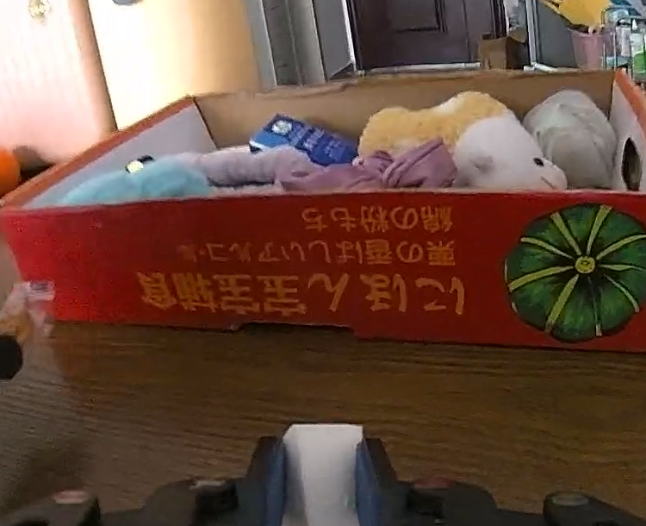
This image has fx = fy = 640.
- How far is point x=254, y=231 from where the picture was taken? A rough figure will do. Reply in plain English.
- It's about 26 centimetres away.
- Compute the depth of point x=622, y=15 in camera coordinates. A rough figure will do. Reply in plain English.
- Roughly 192 centimetres from the viewpoint.
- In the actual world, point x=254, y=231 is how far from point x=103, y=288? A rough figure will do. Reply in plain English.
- 10 centimetres or so.
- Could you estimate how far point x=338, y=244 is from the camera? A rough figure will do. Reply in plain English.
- About 25 centimetres from the camera.
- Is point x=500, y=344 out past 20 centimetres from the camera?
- yep
